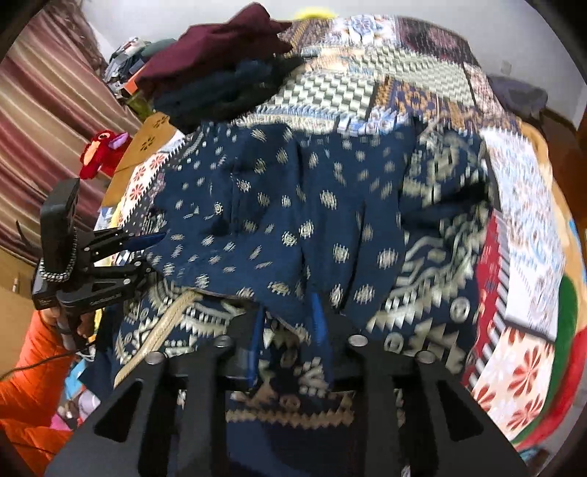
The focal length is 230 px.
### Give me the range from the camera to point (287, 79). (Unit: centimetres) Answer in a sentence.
Point (287, 79) is at a depth of 33.1 centimetres.

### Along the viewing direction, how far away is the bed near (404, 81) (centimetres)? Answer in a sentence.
Along the camera's viewing axis, the bed near (404, 81) is 28.1 centimetres out.

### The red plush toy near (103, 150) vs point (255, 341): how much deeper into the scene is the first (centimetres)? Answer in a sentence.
The distance from the camera to the red plush toy near (103, 150) minus the distance to point (255, 341) comes out to 71.7 centimetres.

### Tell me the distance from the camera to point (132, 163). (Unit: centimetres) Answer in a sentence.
From where the picture was taken, point (132, 163) is about 66.3 centimetres away.

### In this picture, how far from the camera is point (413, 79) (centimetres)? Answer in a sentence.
The distance from the camera to point (413, 79) is 28.7 centimetres.

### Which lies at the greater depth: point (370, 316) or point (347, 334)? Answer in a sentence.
Between point (347, 334) and point (370, 316), the one that lies farther from the camera is point (370, 316).

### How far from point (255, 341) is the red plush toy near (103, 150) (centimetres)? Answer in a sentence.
Point (255, 341) lies at a distance from the red plush toy near (103, 150) of about 127.8 centimetres.

